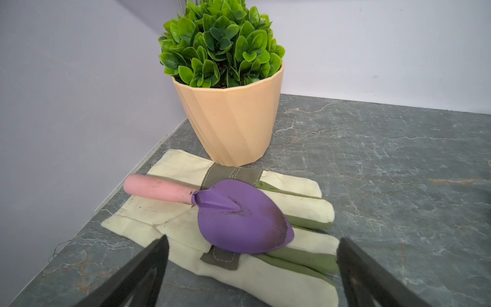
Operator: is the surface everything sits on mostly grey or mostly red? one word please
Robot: grey
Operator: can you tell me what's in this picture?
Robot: a purple trowel with a pink handle is lying on a pair of cream and green gloves, in front of a leafy green plant in a peach-coloured pot, on a dark grey stone-look surface.
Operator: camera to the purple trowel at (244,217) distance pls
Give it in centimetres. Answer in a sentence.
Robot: The distance from the camera to the purple trowel at (244,217) comes out to 17.6 centimeters.
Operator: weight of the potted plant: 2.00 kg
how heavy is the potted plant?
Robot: the potted plant weighs 2.00 kg.
